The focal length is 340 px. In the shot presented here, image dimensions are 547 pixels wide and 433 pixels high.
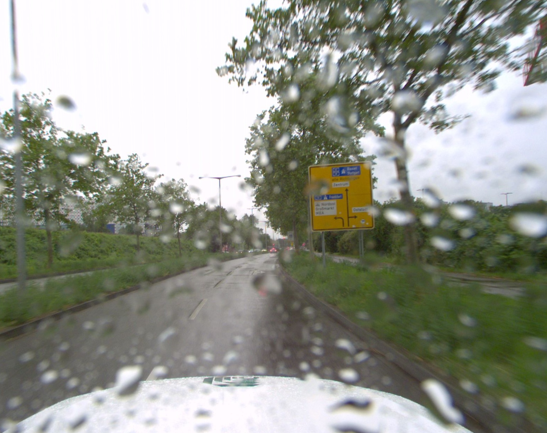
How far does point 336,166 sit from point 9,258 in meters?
36.8

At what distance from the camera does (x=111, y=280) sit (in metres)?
10.4

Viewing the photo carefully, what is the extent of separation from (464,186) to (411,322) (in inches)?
504

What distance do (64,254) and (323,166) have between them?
42123 millimetres

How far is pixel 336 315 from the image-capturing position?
751 cm

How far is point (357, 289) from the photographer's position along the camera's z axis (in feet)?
31.4

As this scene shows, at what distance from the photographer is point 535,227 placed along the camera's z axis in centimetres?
1403

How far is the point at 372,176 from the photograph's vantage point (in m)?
17.0

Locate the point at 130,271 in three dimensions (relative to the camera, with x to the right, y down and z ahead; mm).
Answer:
(-5481, 2057, 12368)

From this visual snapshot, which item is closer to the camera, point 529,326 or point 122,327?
point 529,326

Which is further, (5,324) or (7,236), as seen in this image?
(7,236)

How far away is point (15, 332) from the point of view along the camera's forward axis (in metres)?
5.36

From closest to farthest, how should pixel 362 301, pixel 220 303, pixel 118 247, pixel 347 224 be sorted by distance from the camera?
pixel 362 301 < pixel 220 303 < pixel 347 224 < pixel 118 247

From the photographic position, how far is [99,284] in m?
9.54

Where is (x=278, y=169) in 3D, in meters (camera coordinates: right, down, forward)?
(0.12, -2.62, 20.50)

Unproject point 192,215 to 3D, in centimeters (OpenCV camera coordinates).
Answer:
(-1317, -18, 5346)

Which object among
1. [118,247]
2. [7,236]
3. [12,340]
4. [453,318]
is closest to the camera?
[453,318]

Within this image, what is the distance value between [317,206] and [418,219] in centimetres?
978

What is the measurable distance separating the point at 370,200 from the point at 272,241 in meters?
4.88

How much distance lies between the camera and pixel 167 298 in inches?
394

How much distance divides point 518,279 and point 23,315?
15423 mm

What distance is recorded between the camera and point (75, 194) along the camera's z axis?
26181 mm

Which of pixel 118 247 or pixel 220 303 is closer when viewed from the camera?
pixel 220 303
